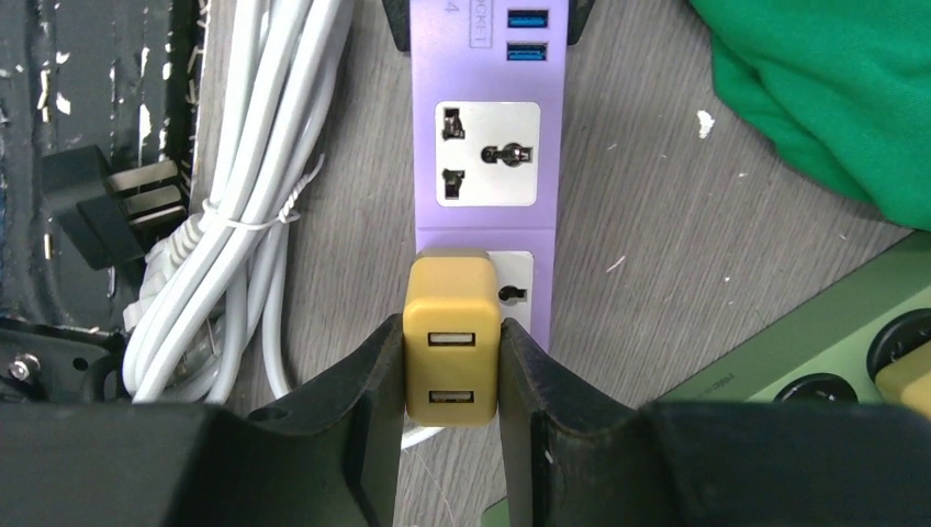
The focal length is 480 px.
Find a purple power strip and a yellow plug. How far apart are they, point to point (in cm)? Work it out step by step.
Purple power strip: at (463, 35), depth ≈ 14.9 cm
Yellow plug: at (450, 318), depth ≈ 12.4 cm
Offset in the image plane ≈ 8.6 cm
Depth offset = 14.9 − 12.4 = 2.5 cm
Total distance = √(offset in the image plane² + depth offset²) = √(8.6² + 2.5²) = 9.0 cm
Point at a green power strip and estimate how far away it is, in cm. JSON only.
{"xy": [803, 357], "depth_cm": 18.8}
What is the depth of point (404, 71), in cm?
17.6
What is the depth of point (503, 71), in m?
0.151
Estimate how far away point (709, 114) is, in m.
0.184
